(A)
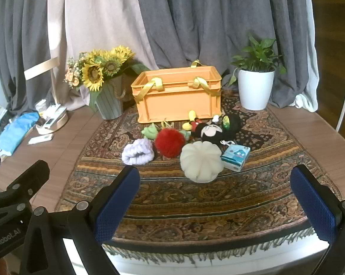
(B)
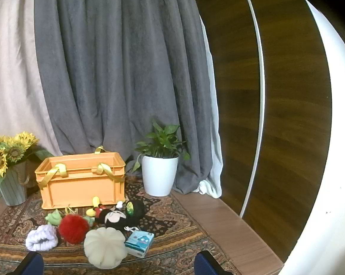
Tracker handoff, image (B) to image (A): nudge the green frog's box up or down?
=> Up.
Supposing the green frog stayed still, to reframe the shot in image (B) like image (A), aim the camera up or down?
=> Down.
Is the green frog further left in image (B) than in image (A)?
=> Yes.
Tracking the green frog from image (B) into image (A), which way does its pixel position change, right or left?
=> Right.
